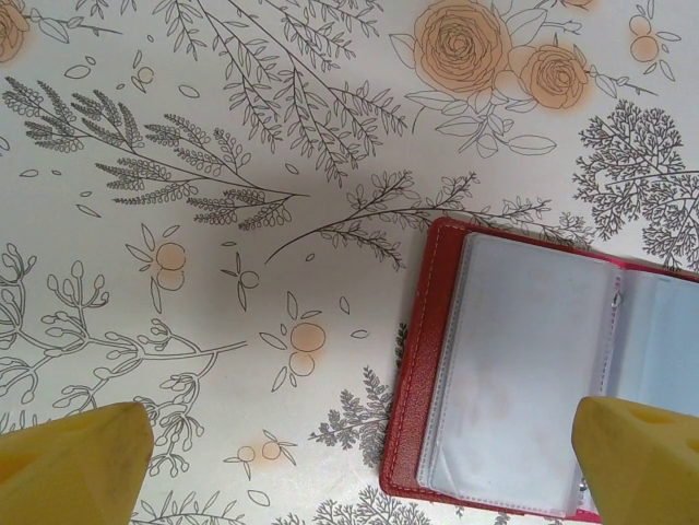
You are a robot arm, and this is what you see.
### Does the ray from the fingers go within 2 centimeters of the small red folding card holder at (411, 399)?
nope

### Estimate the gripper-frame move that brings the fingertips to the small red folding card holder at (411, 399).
right 1.9 centimeters, down 4.2 centimeters and forward 5.0 centimeters

